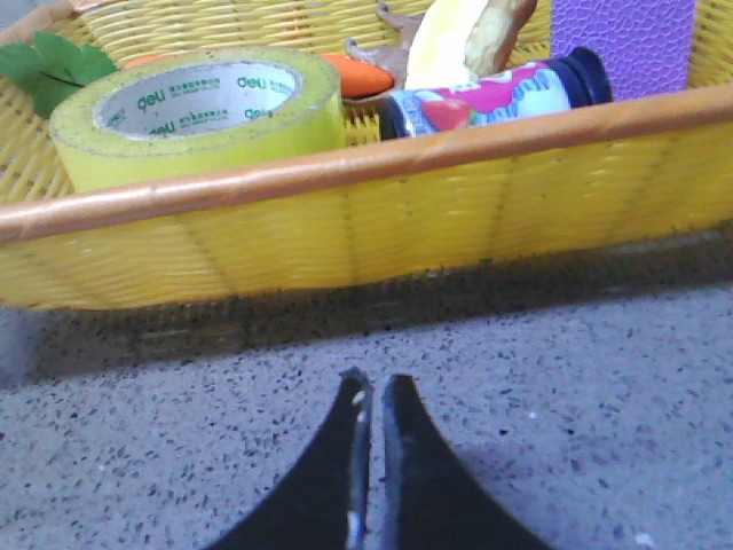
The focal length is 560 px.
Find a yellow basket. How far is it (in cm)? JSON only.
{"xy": [624, 171], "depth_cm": 15.3}
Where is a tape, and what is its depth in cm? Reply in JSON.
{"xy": [189, 114], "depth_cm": 26.3}
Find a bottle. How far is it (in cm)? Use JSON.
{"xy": [556, 85], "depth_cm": 20.3}
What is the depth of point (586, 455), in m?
0.147
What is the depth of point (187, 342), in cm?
19.4
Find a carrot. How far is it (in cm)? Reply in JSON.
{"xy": [362, 79], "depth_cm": 30.5}
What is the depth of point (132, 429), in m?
0.167
